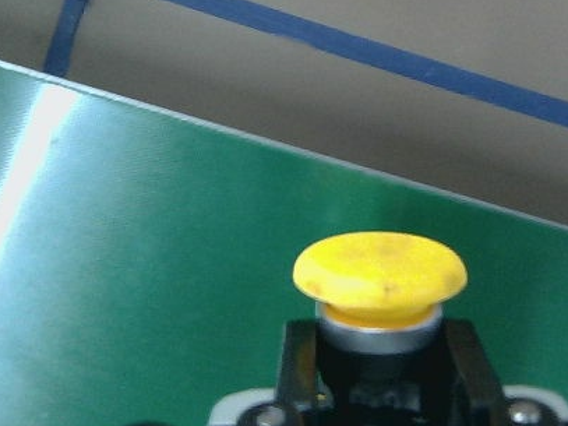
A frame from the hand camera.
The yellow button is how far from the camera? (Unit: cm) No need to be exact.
14 cm
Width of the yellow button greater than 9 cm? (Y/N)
N
